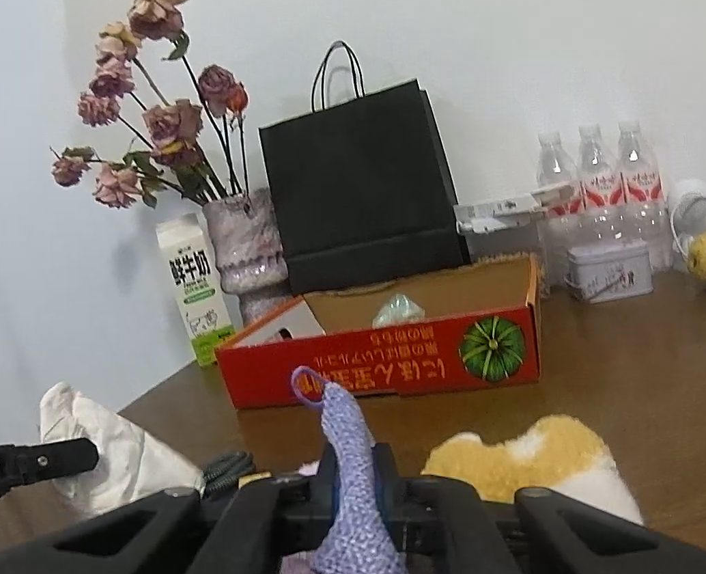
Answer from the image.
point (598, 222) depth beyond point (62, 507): 10.7 in
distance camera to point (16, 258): 43.3 in
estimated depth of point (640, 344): 17.2 in
